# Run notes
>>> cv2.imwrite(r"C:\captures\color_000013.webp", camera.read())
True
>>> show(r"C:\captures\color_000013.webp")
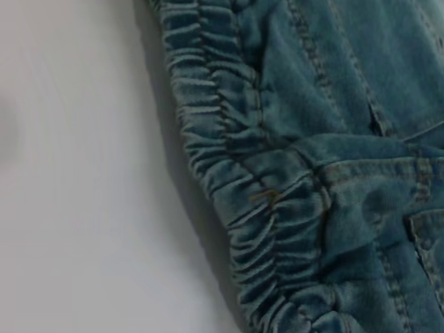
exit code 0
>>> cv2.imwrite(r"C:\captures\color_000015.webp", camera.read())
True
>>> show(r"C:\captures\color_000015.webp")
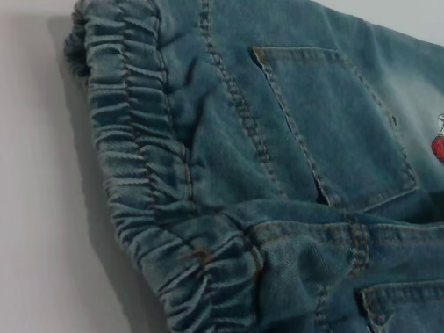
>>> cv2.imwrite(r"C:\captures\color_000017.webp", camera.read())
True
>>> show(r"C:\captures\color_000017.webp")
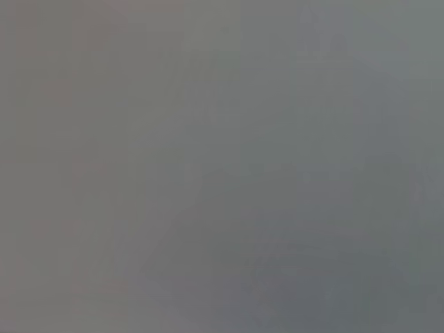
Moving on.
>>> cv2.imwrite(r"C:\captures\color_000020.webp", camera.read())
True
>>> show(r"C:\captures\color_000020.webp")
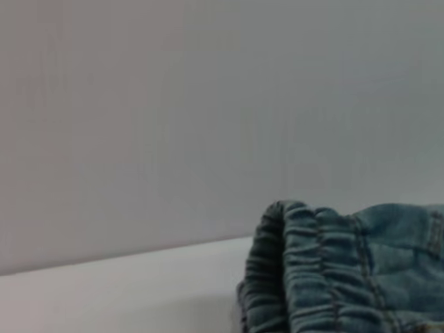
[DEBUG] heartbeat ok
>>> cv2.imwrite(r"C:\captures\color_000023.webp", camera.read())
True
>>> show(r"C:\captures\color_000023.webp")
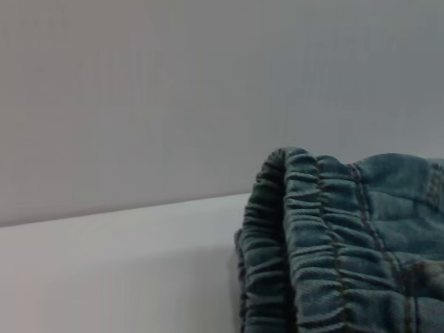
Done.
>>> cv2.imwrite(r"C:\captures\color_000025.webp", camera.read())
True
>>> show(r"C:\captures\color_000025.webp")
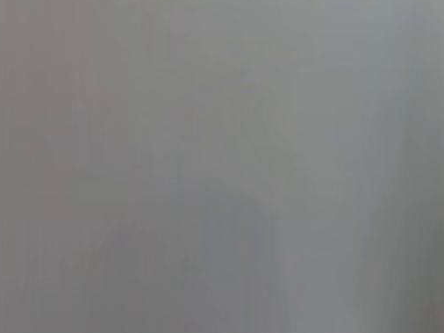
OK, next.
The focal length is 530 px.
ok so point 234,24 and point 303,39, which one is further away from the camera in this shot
Point 303,39
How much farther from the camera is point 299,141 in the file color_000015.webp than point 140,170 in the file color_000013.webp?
11.1cm
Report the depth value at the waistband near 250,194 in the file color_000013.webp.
25.0cm
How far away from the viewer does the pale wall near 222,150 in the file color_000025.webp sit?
46.3cm
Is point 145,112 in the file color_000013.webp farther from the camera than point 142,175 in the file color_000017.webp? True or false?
False
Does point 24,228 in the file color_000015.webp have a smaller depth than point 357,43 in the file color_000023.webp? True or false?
True
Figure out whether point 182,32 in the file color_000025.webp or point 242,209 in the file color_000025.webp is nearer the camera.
Point 182,32 in the file color_000025.webp
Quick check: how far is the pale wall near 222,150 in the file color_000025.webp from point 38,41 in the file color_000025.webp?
19.2cm
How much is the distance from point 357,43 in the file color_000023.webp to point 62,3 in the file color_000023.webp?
17.6cm
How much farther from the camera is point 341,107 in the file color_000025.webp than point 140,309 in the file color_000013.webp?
43.5cm
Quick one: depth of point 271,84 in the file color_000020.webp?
31.9cm
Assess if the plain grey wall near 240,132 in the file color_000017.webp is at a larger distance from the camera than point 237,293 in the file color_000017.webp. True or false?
False
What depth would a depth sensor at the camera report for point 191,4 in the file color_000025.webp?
42.1cm
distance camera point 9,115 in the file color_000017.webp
28.5cm
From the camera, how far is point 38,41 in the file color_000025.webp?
31.6cm
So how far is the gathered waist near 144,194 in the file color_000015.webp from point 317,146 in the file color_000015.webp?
15.2cm
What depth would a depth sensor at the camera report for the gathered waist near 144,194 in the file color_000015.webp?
26.0cm
